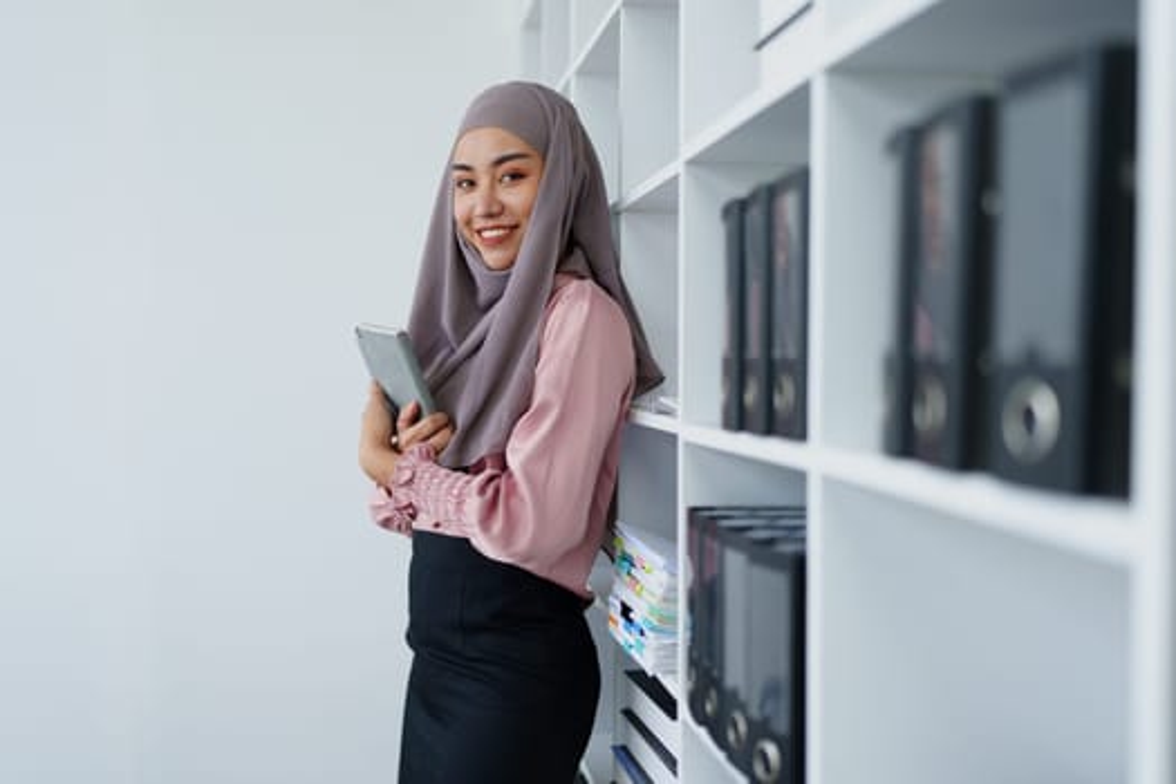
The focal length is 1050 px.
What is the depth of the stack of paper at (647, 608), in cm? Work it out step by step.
Edge pixels: (645, 532), (645, 672)
Physical span ~ 20.1 cm
Span in the image = 672 - 532 = 140 px
Distance from the camera = focal length * physical span / span in the image = 1050 * 20.1 / 140 = 150.8 cm
